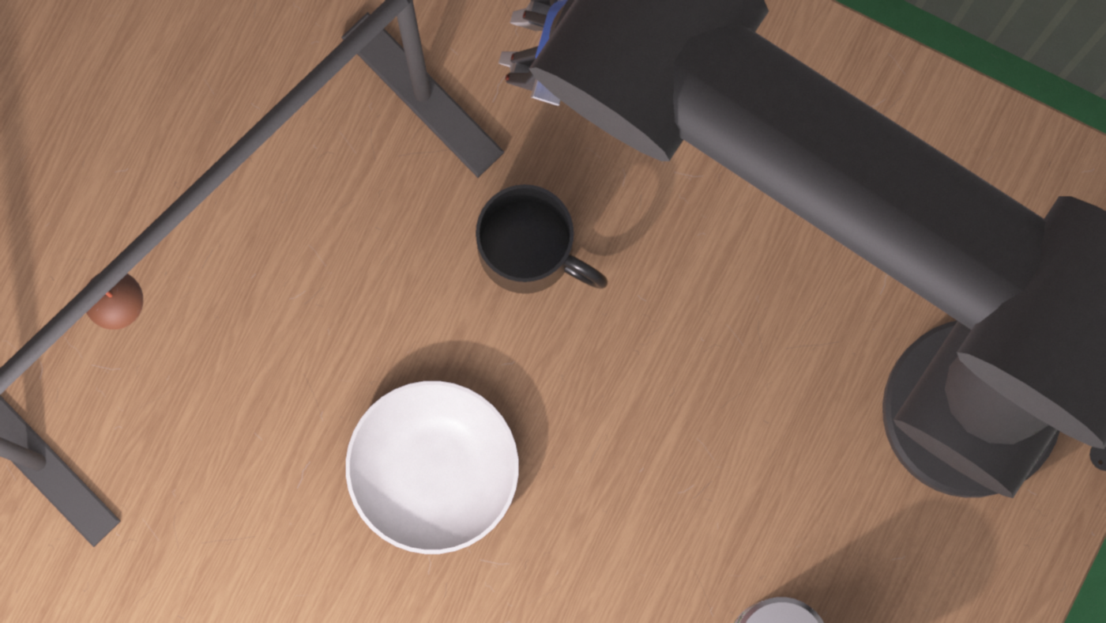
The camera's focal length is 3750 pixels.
Distance of the ball seen at (118, 305) from camera < 1.1 m? Yes or no? -> no
Distance of the mug seen at (529, 241) from camera < 2 m? Yes or no? -> no
Distance of the bowl seen at (431, 467) from camera < 2.1 m? Yes or no? -> no
Distance of point (616, 96) from camera < 3.5 m? Yes or no? -> yes
